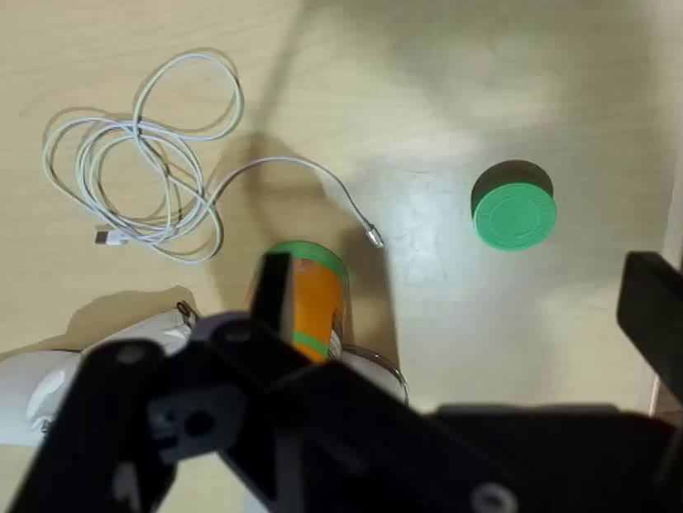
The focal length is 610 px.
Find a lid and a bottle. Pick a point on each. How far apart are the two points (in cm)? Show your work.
Lid: pixel (516, 216), depth ≈ 51.6 cm
Bottle: pixel (317, 299), depth ≈ 50.3 cm
Offset across the image ≈ 18.2 cm
Depth offset = 51.6 − 50.3 = 1.3 cm
Straight-line distance = √(offset across the image² + depth offset²) = √(18.2² + 1.3²) = 18.2 cm
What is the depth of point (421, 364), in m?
0.641
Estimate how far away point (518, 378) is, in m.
0.644
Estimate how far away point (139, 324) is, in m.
0.616
